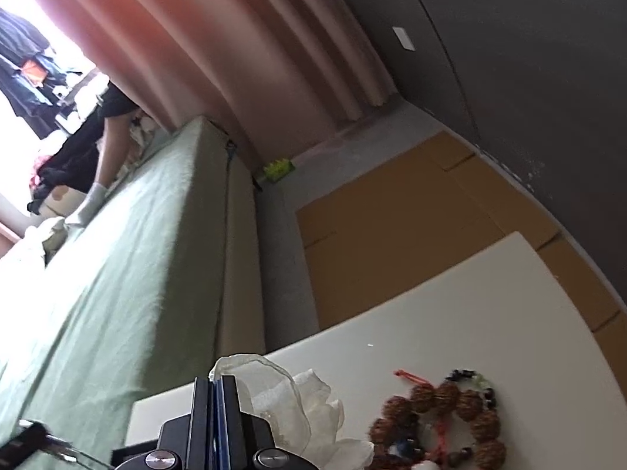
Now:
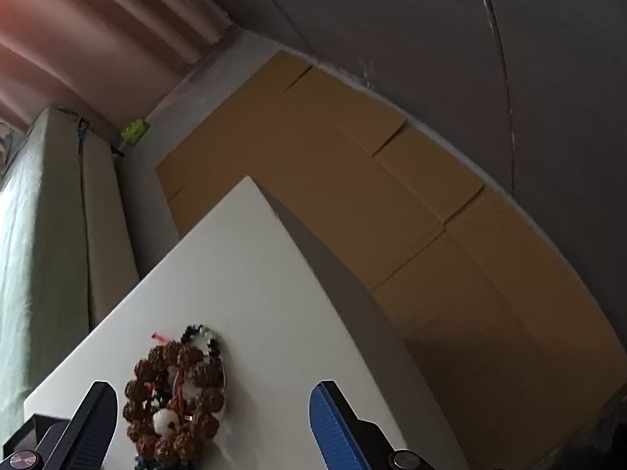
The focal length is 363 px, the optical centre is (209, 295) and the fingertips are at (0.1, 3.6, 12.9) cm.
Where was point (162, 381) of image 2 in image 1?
[413, 428]
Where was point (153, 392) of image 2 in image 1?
[410, 438]
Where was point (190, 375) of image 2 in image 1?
[475, 425]
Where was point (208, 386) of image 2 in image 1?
[487, 440]
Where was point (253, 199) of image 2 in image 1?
[526, 254]
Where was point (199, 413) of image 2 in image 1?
out of view
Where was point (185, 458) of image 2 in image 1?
out of view
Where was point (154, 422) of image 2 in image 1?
out of view
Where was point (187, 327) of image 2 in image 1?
[453, 370]
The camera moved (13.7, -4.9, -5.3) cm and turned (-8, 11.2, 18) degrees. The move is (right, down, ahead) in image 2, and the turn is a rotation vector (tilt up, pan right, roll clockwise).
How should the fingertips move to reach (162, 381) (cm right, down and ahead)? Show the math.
In image 1: (413, 428)
Lens distortion: too large to triangulate
Estimated depth ≈ 26.8 cm
Right of the camera ≈ -3.6 cm
Down from the camera ≈ 6.5 cm
From the fingertips = (right, down, depth) - fingertips = (-3.6, 6.5, 26.8) - (0.1, 3.6, 12.9) = (-3.7, 2.9, 13.9) cm
Would the fingertips close on that exact spot? no
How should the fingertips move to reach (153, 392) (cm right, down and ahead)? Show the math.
In image 1: (410, 438)
Lens distortion: too large to triangulate
Estimated depth ≈ 26.2 cm
Right of the camera ≈ -4.2 cm
Down from the camera ≈ 7.2 cm
From the fingertips = (right, down, depth) - fingertips = (-4.2, 7.2, 26.2) - (0.1, 3.6, 12.9) = (-4.3, 3.6, 13.3) cm
Would the fingertips close on that exact spot? no
